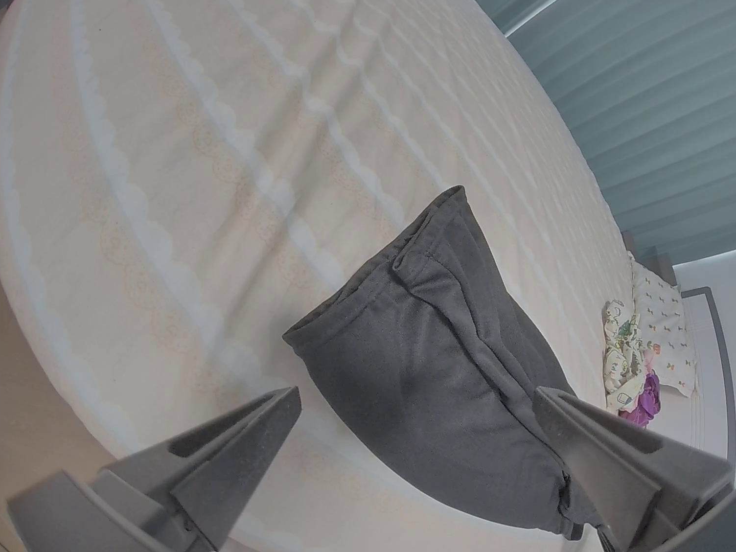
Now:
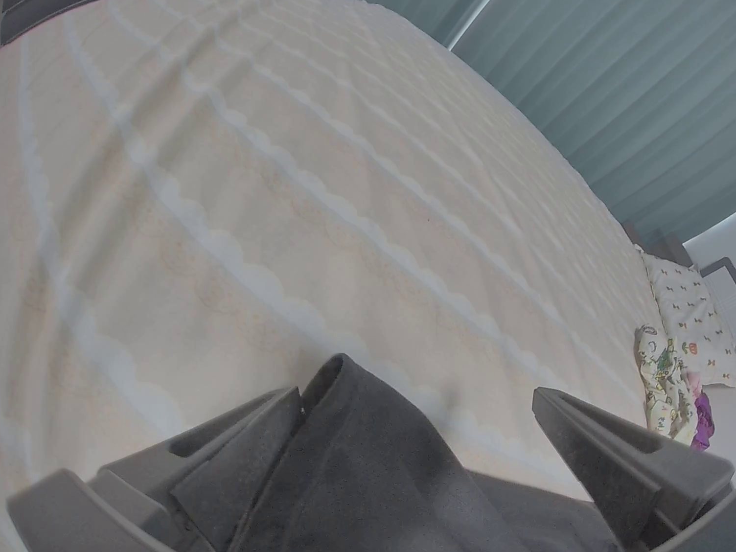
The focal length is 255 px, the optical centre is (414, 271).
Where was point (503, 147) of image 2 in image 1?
[534, 131]
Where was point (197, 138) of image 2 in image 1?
[378, 64]
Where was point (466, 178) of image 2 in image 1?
[508, 142]
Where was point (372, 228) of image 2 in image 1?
[462, 146]
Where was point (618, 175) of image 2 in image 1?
[627, 188]
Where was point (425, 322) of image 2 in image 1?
[483, 200]
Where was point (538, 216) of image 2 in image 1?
[549, 184]
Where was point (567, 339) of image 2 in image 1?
[554, 260]
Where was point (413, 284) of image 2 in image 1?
[479, 180]
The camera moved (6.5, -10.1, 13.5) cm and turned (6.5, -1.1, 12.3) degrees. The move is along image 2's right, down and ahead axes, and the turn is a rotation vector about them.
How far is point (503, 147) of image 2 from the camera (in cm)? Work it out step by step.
Same point in image 1: (534, 131)
Lens distortion: too large to triangulate
Estimated depth ≈ 44.5 cm
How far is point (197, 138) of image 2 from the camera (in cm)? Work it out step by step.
Same point in image 1: (378, 64)
Lens distortion: too large to triangulate
Estimated depth ≈ 12.7 cm
